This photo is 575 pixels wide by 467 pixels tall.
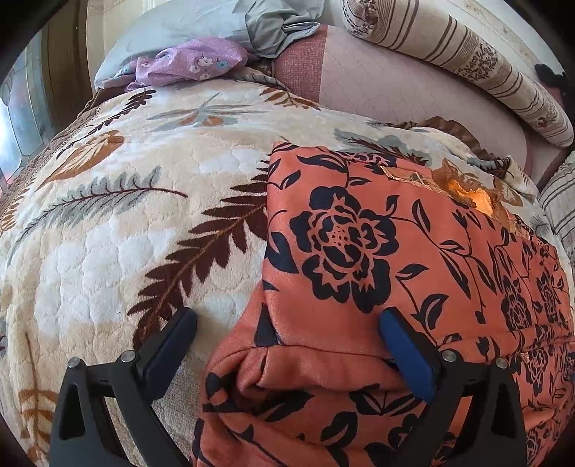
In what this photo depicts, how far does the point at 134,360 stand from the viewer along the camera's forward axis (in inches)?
2.32

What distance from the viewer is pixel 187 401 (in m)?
0.075

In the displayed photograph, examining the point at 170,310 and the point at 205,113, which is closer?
the point at 170,310

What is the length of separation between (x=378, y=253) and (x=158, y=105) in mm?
397

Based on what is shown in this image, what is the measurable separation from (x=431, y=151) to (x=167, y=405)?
16.69 inches

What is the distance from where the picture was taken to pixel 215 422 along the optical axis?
0.205 ft

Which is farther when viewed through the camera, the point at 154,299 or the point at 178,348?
the point at 154,299

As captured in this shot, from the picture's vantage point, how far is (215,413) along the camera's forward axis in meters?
0.065

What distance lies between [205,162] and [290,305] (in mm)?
149

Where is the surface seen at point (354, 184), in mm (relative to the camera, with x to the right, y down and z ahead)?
(49, -45, 150)

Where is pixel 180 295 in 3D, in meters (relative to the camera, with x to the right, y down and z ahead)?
(-0.057, 0.026, 0.106)

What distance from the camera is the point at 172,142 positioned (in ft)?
0.635

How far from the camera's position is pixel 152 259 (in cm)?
11.6

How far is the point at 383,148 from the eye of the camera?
24.5cm

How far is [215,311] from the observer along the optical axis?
0.344 feet

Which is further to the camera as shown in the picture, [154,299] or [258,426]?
[154,299]
